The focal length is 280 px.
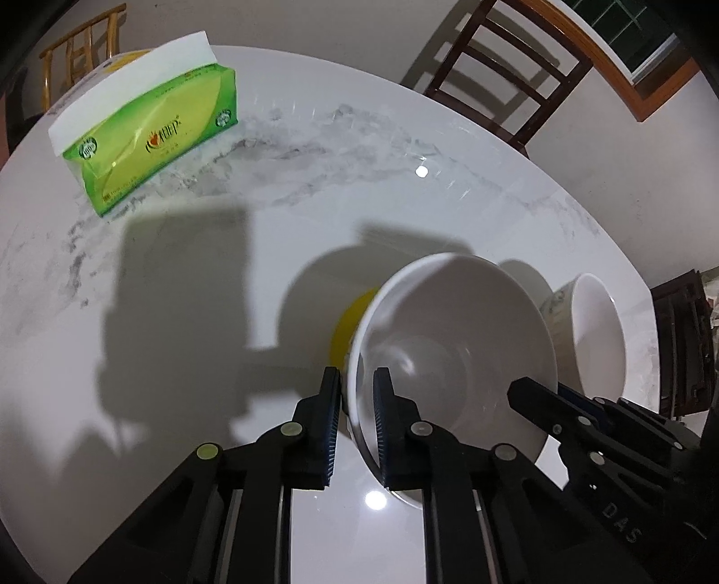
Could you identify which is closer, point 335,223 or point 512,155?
point 335,223

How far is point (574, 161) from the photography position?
0.723m

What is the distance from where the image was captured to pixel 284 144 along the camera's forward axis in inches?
7.44

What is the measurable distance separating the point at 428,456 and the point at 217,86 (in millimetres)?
239

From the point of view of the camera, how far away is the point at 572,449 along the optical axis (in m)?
0.071

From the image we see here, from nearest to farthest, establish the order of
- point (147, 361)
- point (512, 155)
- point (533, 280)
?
1. point (147, 361)
2. point (533, 280)
3. point (512, 155)

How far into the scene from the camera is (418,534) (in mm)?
132

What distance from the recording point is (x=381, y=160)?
0.694 feet

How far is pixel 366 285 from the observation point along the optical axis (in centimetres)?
17.3

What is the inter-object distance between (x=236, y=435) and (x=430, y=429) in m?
0.104

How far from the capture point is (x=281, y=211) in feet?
0.561

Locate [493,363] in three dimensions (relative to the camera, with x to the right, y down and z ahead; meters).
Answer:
(0.080, 0.034, 0.147)

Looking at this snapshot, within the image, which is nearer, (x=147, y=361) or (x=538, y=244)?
(x=147, y=361)

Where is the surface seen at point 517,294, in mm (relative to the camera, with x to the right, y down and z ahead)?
(84, -6, 129)

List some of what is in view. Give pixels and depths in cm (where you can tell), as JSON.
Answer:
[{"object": "large white bowl", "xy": [454, 342], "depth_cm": 15.7}, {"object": "yellow plate", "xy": [348, 324]}, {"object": "round marble table", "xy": [315, 180], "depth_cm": 18.6}, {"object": "green tissue pack", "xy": [157, 130], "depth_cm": 11.9}]

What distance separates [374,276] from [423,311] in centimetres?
4.3

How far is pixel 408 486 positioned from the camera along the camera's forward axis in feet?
0.215

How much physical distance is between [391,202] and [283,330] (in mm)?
124
